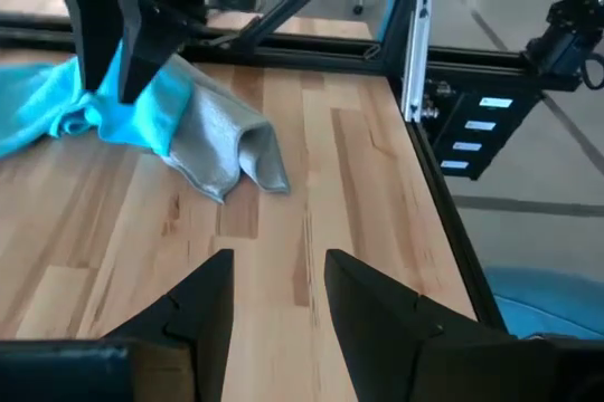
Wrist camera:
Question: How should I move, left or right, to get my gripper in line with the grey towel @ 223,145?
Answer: left

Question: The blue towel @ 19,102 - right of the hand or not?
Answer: no

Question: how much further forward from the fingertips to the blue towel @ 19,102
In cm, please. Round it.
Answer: 33 cm

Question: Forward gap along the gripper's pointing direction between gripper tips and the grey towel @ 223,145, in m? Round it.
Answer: 0.28 m

